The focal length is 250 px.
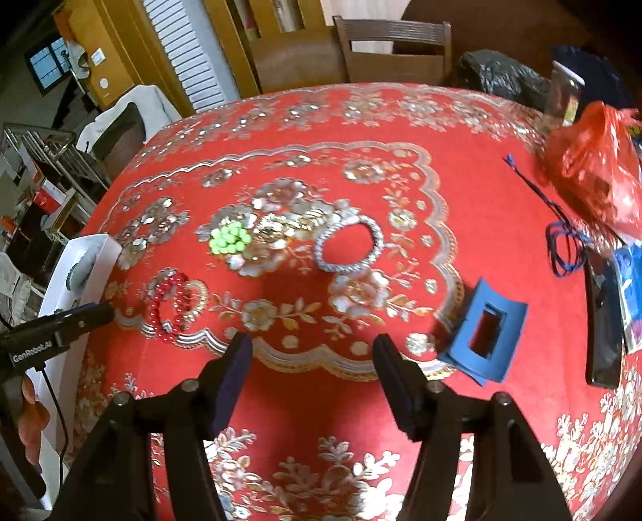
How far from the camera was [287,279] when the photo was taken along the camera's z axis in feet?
0.684

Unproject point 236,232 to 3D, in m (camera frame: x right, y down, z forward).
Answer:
(-0.072, -0.040, 0.231)

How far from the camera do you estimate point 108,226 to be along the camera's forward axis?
33.8cm

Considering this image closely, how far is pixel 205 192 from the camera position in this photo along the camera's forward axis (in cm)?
29.9

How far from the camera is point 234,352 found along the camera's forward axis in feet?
0.317

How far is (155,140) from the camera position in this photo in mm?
503

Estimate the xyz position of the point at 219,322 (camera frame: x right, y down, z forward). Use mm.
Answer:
(-79, 42, 201)

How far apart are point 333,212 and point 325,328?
115 mm

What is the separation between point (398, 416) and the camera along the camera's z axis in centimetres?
7.6

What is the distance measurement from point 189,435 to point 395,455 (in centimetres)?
14.2

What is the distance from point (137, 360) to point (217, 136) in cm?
39.8

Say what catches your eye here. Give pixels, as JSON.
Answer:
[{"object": "silver bangle", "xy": [348, 245]}]

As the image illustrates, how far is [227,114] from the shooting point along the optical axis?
44.3cm

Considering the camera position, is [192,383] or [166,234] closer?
[192,383]

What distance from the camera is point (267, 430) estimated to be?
151 millimetres

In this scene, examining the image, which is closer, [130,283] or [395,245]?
[395,245]

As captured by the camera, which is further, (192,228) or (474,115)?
(474,115)

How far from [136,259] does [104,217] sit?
0.786 feet
